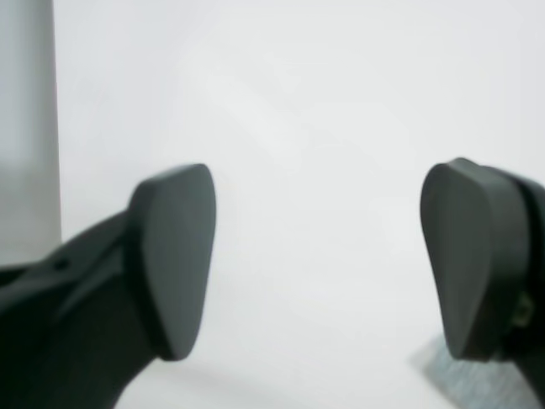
In camera coordinates, pixel 318,326 has a depth of 264mm.
The segment joining pixel 395,227 and pixel 89,274 has a length of 186mm.
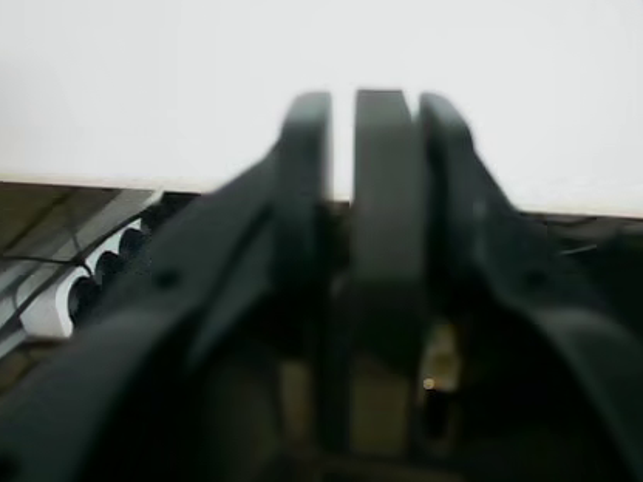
In camera coordinates, pixel 371,6 has a depth of 186mm.
The segment joining pixel 274,227 and pixel 637,62 has a length of 111mm.
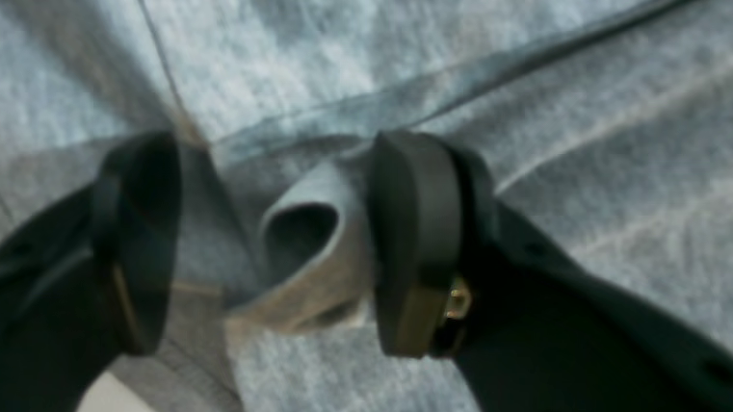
In camera coordinates, pixel 129,99 has a depth of 99mm.
The segment joining pixel 157,119 and pixel 227,197 has a length of 22mm.
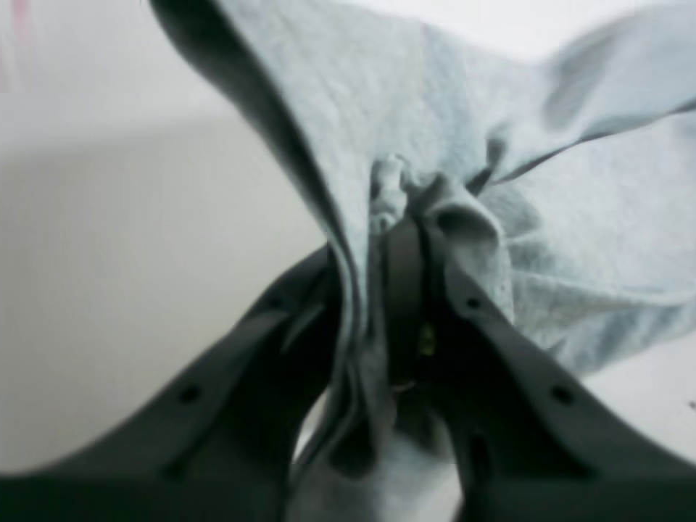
In camera coordinates, pixel 471,24 has a depth of 215mm.
The segment joining pixel 22,146 and pixel 19,321 has a length of 80mm.
